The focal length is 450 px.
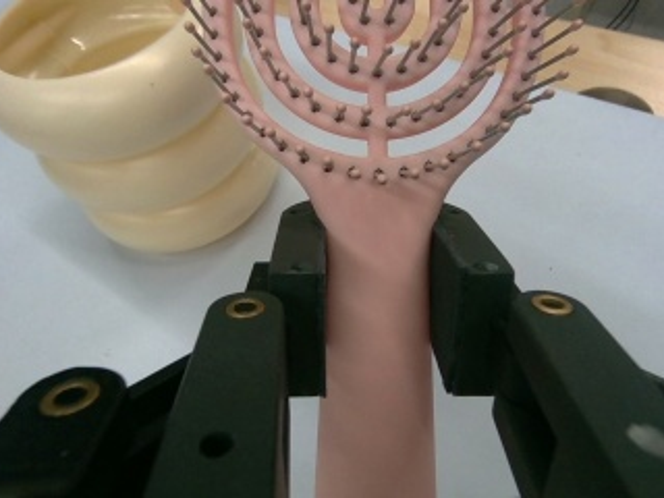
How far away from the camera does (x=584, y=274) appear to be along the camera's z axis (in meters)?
0.198

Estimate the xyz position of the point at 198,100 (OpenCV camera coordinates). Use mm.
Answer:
(-49, -54, 165)

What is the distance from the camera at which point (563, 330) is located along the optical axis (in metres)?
0.065

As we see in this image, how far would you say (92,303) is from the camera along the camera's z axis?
0.720 feet

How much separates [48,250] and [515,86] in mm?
246

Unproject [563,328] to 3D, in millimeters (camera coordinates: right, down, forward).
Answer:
(34, 12, 65)

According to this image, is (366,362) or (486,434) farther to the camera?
(486,434)

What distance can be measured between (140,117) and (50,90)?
2.8 cm

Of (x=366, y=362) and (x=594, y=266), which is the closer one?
(x=366, y=362)

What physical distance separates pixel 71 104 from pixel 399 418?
14.2 centimetres

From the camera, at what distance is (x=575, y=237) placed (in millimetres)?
208

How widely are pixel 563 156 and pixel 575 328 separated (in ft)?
0.657

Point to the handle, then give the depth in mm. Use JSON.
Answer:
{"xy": [378, 301], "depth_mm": 85}

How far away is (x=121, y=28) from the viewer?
0.209 meters

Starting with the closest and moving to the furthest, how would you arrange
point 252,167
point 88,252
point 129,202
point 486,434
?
point 486,434, point 129,202, point 252,167, point 88,252

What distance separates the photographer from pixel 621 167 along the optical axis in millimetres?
228

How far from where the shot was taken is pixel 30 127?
157mm

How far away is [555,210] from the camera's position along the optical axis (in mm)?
218
